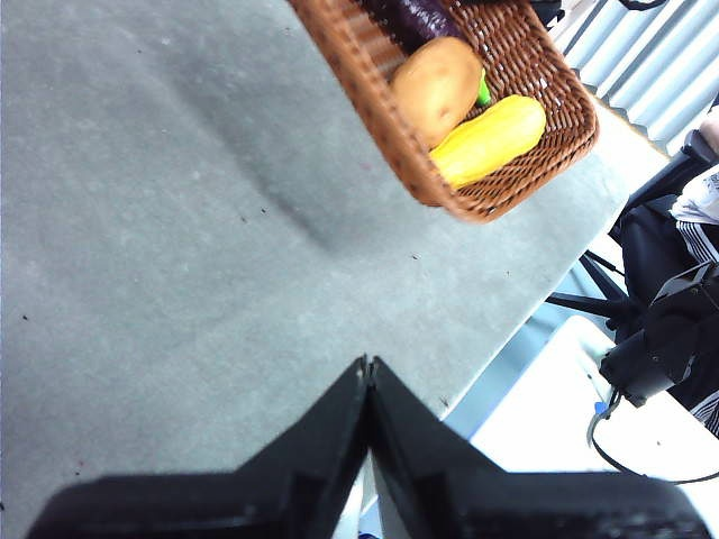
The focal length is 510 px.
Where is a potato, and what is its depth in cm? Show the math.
Location: (435, 84)
Endpoints: (410, 57), (467, 114)
Size in the image = sqrt((467 - 410)**2 + (114 - 57)**2) = 81 px
Real size ~ 6.8 cm
Distance from the camera = focal length * real size / size in the image = 510 * 6.8 / 81 = 42.8 cm
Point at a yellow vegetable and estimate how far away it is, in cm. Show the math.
Location: (488, 140)
Endpoints: (477, 117), (505, 163)
Size in the image = sqrt((505 - 477)**2 + (163 - 117)**2) = 54 px
Real size ~ 4.6 cm
Distance from the camera = focal length * real size / size in the image = 510 * 4.6 / 54 = 43.4 cm
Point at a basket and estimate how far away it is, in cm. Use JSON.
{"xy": [522, 62], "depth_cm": 49.8}
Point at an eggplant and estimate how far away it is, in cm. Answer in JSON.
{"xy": [412, 21], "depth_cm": 46.9}
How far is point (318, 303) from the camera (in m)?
0.452
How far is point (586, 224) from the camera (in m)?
0.724
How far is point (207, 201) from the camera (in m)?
0.467
